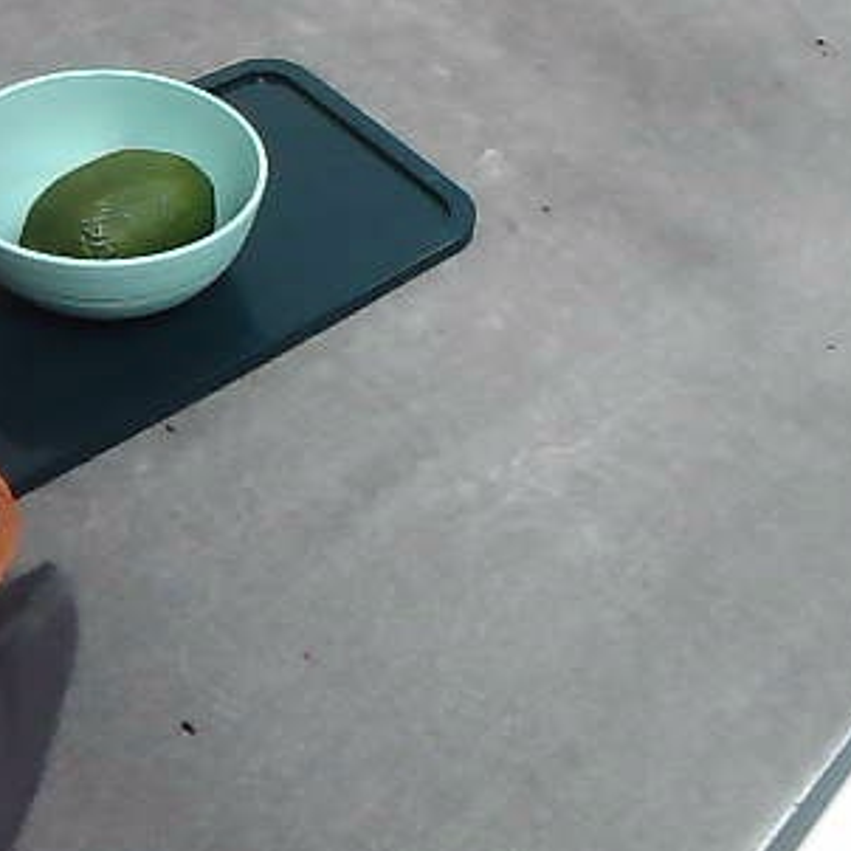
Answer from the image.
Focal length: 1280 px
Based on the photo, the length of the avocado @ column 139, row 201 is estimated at 6.9 centimetres.
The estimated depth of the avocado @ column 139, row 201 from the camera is 52.1 centimetres.
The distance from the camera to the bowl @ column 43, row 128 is 54.4 centimetres.
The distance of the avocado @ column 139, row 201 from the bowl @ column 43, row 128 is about 6.2 centimetres.
